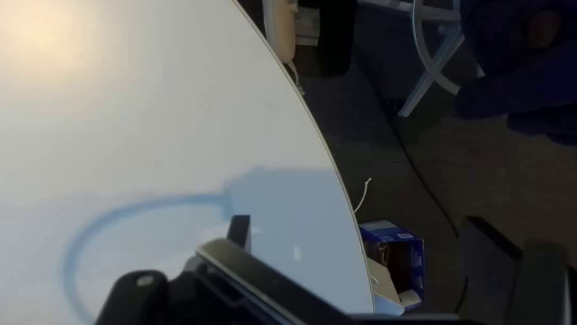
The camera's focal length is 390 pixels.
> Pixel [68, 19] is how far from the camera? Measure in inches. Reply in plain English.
Pixel [68, 19] is at a depth of 8.6 inches.
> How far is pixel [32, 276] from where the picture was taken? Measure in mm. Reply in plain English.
Pixel [32, 276] appears at a camera distance of 232 millimeters.
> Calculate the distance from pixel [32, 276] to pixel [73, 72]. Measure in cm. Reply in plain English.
Between pixel [32, 276] and pixel [73, 72], the distance is 12.5 centimeters.
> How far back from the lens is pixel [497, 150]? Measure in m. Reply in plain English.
From the viewpoint of this photo, pixel [497, 150] is 1.462 meters away.
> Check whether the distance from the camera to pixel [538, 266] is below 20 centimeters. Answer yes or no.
yes
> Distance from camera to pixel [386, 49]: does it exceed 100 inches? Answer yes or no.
no
